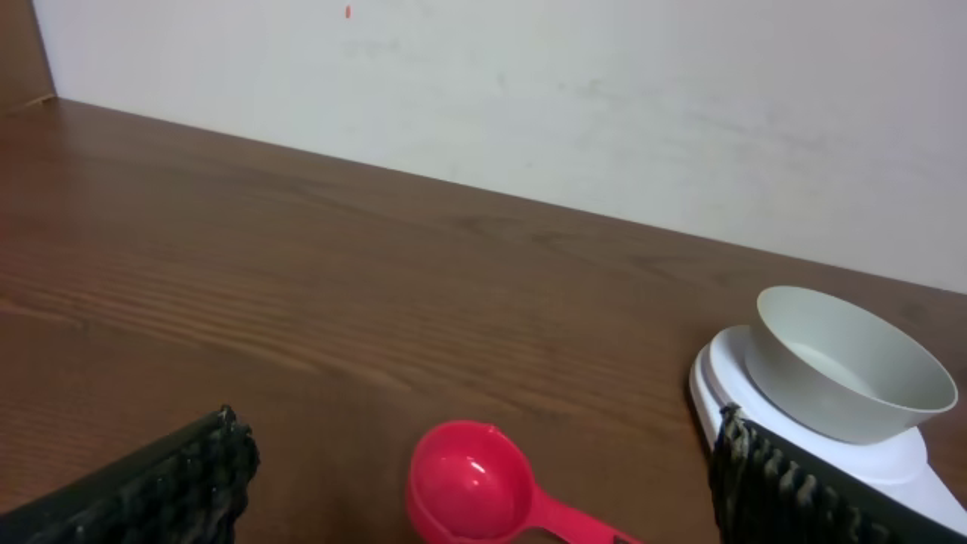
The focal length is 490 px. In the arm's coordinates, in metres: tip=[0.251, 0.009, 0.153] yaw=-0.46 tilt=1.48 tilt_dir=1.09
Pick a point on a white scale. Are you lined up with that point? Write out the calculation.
White scale: at (726, 384)
Going straight down, the gripper lands: below the image
Offset right in the image ≈ 0.190 m
Offset up in the image ≈ 0.179 m
Image right, in the arm's axes = (cos(yaw), sin(yaw)) = (cos(-0.46), sin(-0.46)) = (0.896, -0.444)
Image up, in the arm's axes = (-sin(yaw), cos(yaw)) = (0.444, 0.896)
Move = offset right × image right + offset up × image up = 0.190 × (0.896, -0.444) + 0.179 × (0.444, 0.896) = (0.250, 0.076) m
Target = tip + move = (0.251, 0.009) + (0.250, 0.076) = (0.501, 0.085) m
Length of the move = √(0.250² + 0.076²) = 0.261 m
Lined up (within 0.02 m)? 0.261 ≥ 0.02, so no
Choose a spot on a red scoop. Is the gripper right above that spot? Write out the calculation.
Red scoop: at (472, 485)
Going straight down, the gripper lands: below the image
Offset right in the image ≈ 0.024 m
Offset up in the image ≈ 0.101 m
Image right, in the arm's axes = (cos(yaw), sin(yaw)) = (cos(-0.46), sin(-0.46)) = (0.896, -0.444)
Image up, in the arm's axes = (-sin(yaw), cos(yaw)) = (0.444, 0.896)
Move = offset right × image right + offset up × image up = 0.024 × (0.896, -0.444) + 0.101 × (0.444, 0.896) = (0.066, 0.080) m
Target = tip + move = (0.251, 0.009) + (0.066, 0.080) = (0.317, 0.089) m
Length of the move = √(0.066² + 0.080²) = 0.104 m
Lined up (within 0.02 m)? 0.104 ≥ 0.02, so no
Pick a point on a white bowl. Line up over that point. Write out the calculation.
White bowl: at (849, 363)
Going straight down, the gripper lands: below the image
Offset right in the image ≈ 0.295 m
Offset up in the image ≈ 0.208 m
Image right, in the arm's axes = (cos(yaw), sin(yaw)) = (cos(-0.46), sin(-0.46)) = (0.896, -0.444)
Image up, in the arm's axes = (-sin(yaw), cos(yaw)) = (0.444, 0.896)
Move = offset right × image right + offset up × image up = 0.295 × (0.896, -0.444) + 0.208 × (0.444, 0.896) = (0.357, 0.055) m
Target = tip + move = (0.251, 0.009) + (0.357, 0.055) = (0.608, 0.064) m
Length of the move = √(0.357² + 0.055²) = 0.361 m
Already lined up (within 0.02 m)? 0.361 ≥ 0.02, so no
